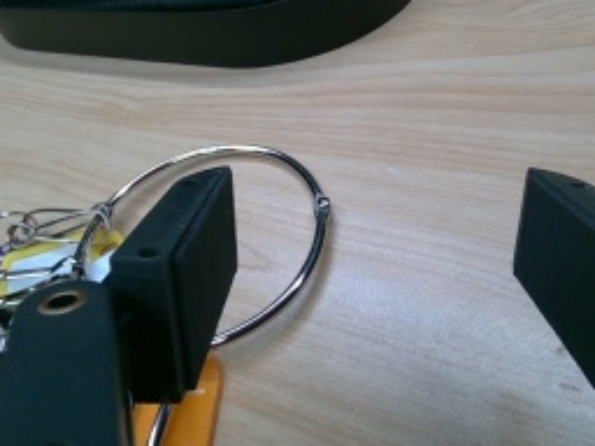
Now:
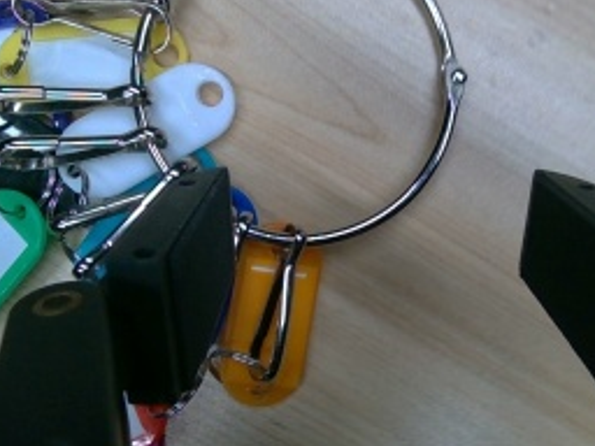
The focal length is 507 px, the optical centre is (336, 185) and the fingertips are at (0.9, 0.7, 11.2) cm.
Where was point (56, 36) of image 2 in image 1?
[35, 251]
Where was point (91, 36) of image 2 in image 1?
[60, 247]
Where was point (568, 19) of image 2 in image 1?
[411, 153]
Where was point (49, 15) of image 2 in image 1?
[32, 238]
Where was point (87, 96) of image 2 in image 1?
[36, 272]
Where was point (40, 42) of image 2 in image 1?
[22, 258]
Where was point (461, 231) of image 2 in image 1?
[352, 322]
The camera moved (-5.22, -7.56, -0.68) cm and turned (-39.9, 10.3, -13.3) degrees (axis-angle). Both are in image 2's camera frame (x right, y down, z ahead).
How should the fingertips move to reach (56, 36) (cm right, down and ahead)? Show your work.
In image 1: (35, 251)
Lens distortion: small
With the camera's turn undone = (35, 251) rotated by (39.9, -10.3, 13.3) degrees = (-171, -288)
Disparity in y = -288 - 36 = -324 px
Pixels from centre = -288 - 185 = -473 px
Depth = (focal length · move down - pixels from centre · move ahead) / disparity = (507 · (-7.56) - (-473) · (-0.68)) / (-324) = (-3832.92 - 321.64) / (-324) = -4154.56 / (-324) = 12.8 cm
Right of the camera = (x - centre x) · depth / focal length = (56 - 336) · 12.8 / 507 = -7.1 cm
Down from the camera = (y - centre y) · depth / focal length = (36 - 185) · 12.8 / 507 = -3.8 cm
Offset = (right, down, depth) - fingertips = (-7.1, -3.8, 12.8) - (0.9, 0.7, 11.2) = (-8.0, -4.5, 1.6) cm
If I closed now, would that point be between the fingertips? no
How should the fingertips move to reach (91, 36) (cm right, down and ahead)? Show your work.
In image 1: (60, 247)
Lens distortion: small
With the camera's turn undone = (60, 247) rotated by (39.9, -10.3, 13.3) degrees = (-130, -282)
Disparity in y = -282 - 36 = -318 px
Pixels from centre = -282 - 185 = -467 px
Depth = (focal length · move down - pixels from centre · move ahead) / disparity = (507 · (-7.56) - (-467) · (-0.68)) / (-318) = (-3832.92 - 317.56) / (-318) = -4150.48 / (-318) = 13.1 cm
Right of the camera = (x - centre x) · depth / focal length = (91 - 336) · 13.1 / 507 = -6.3 cm
Down from the camera = (y - centre y) · depth / focal length = (36 - 185) · 13.1 / 507 = -3.8 cm
Offset = (right, down, depth) - fingertips = (-6.3, -3.8, 13.1) - (0.9, 0.7, 11.2) = (-7.2, -4.5, 1.9) cm
If I closed now, would that point be between the fingertips? no
